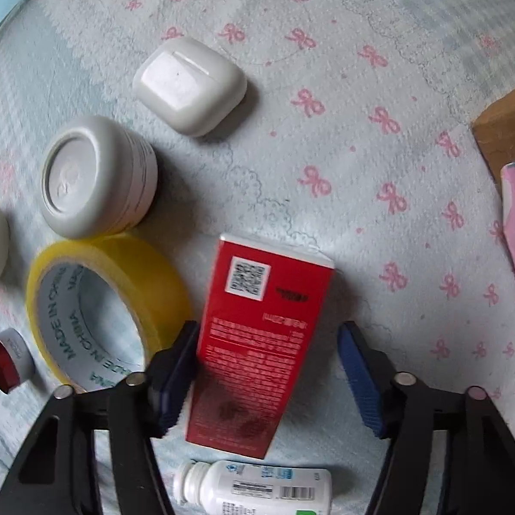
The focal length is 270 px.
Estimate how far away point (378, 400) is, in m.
0.065
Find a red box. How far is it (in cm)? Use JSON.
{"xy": [266, 294], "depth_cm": 8.7}
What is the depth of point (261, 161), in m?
0.116
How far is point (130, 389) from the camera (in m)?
0.066
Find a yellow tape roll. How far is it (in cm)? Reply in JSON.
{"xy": [142, 277], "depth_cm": 10.8}
